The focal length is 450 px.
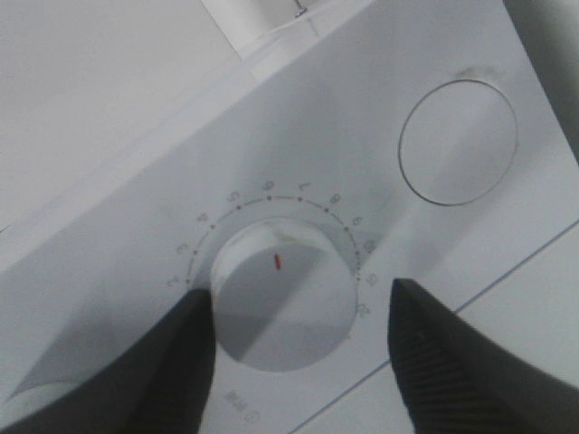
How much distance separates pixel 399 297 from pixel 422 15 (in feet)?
0.234

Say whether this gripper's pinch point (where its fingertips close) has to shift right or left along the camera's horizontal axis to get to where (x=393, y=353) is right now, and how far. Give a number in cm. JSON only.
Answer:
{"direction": "right", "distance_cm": 2.4}

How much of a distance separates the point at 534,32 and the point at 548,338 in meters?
0.097

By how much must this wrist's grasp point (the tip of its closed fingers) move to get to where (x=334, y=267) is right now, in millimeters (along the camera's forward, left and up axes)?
(-11, -10, 15)

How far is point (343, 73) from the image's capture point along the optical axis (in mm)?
116

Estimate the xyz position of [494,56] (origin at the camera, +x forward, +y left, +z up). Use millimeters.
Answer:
(123, -55, 39)

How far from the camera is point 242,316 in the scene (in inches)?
4.25

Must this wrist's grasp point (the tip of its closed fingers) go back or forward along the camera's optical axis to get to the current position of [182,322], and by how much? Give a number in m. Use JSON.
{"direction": "back", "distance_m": 0.024}

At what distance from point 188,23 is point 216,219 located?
1.458ft

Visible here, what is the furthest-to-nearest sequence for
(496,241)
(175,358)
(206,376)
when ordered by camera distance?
(496,241) → (206,376) → (175,358)

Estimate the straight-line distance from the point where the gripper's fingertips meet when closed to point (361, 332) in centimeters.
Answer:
2.5

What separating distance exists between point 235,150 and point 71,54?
46.3 centimetres

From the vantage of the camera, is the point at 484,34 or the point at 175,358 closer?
the point at 175,358

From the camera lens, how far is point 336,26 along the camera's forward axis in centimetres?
11.5

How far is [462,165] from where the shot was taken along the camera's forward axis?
5.05 inches

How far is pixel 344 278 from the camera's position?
0.111 meters

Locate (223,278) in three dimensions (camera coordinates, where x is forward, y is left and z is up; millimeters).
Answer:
(106, 16, -18)

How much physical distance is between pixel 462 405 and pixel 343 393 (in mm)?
79

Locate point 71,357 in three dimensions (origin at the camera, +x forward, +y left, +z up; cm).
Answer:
(11.8, 5.6, -4.0)

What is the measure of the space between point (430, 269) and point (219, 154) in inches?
2.75

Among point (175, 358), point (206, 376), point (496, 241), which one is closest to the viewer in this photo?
point (175, 358)

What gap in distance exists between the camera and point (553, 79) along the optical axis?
0.148 meters

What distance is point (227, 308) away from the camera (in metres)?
0.107

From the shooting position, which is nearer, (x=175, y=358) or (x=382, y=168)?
(x=175, y=358)

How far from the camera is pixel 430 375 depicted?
0.270ft

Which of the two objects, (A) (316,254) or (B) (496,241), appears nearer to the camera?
(A) (316,254)

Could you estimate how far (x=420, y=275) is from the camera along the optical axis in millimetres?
133
